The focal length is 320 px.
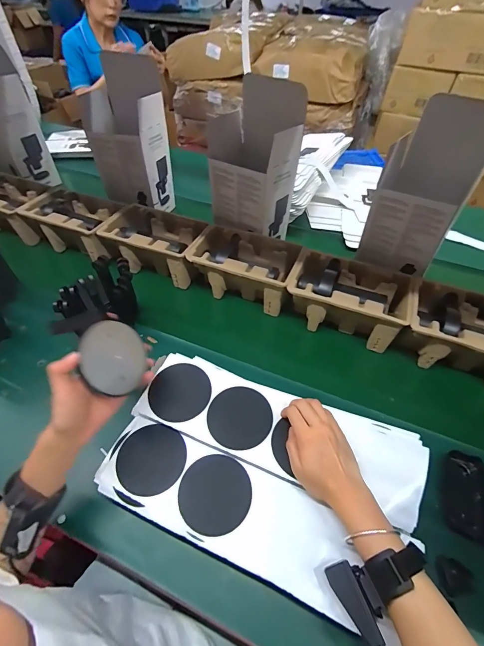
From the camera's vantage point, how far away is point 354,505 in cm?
36.2

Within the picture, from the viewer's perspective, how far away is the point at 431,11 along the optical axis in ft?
4.02

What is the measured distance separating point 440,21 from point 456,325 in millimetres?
1394

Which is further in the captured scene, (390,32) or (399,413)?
(390,32)

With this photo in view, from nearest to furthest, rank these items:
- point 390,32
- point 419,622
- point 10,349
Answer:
point 419,622 < point 10,349 < point 390,32

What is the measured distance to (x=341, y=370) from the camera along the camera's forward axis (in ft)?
2.09

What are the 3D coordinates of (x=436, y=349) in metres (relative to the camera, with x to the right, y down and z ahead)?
(0.349, 0.048, 0.566)

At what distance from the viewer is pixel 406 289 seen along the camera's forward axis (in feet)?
2.03

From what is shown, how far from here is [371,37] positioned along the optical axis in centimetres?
151.8

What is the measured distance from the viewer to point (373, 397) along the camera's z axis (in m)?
0.59

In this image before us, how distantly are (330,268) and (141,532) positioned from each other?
0.56 metres

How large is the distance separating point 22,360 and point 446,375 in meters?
0.81

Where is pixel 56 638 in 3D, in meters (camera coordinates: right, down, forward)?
(-0.146, 0.248, 0.249)

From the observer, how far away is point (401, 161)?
656 millimetres

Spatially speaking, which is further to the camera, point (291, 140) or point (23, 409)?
point (291, 140)

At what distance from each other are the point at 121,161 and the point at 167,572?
0.88 metres

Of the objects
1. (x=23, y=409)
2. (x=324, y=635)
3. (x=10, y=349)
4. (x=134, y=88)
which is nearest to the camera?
(x=324, y=635)

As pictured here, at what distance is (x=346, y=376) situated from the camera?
0.63m

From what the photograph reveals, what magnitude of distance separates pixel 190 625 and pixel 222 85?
7.137ft

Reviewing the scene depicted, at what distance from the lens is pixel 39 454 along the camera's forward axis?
37.6cm

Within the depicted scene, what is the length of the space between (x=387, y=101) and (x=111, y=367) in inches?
67.44

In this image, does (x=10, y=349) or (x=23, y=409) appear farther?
(x=10, y=349)

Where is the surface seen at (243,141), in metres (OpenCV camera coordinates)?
(0.003, -0.420, 0.732)
